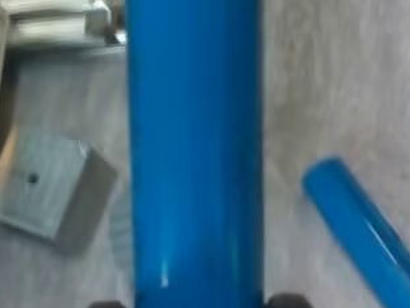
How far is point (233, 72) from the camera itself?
0.283ft

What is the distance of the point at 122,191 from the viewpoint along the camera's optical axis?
1.130ft

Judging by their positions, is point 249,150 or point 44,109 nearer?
point 249,150

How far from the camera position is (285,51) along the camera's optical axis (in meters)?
0.34

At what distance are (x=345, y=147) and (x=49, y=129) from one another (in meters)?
0.14

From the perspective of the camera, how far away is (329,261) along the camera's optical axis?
30.6cm

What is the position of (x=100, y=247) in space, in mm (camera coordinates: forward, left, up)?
(340, 44, -39)

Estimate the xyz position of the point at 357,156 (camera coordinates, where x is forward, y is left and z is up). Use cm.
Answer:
(31.6, -5.8, -0.1)

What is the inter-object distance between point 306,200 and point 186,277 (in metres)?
0.23

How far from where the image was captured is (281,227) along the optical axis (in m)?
0.32

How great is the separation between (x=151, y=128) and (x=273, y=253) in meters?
0.23

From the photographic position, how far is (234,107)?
0.09 meters

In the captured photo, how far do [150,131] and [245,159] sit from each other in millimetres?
11

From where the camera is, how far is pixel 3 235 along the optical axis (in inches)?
14.06

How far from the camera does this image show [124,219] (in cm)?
30.9

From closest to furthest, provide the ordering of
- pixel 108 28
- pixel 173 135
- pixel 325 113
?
pixel 173 135
pixel 325 113
pixel 108 28

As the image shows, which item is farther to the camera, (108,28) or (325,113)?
(108,28)

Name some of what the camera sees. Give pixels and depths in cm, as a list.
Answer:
- small grey block [46,189]: 32.4 cm
